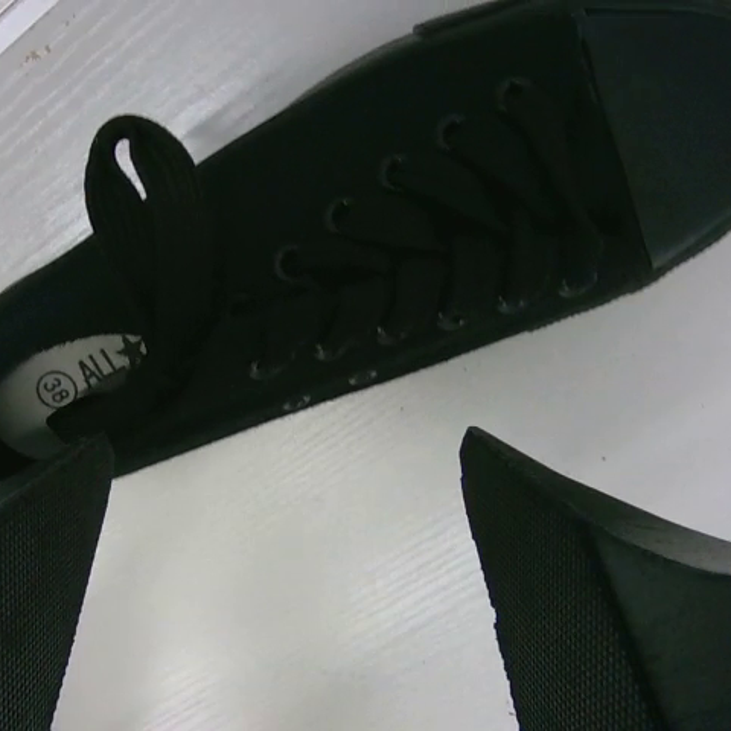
> Distance from the end of the fingers to the black shoe @ (510, 168), please. Tell me briefly.
The gap from the gripper tips to the black shoe @ (510, 168) is around 85 millimeters.
> Check the distance from my fingertips to the black toe cap. Tell me briefly.
The gap from the gripper tips to the black toe cap is around 129 millimeters.
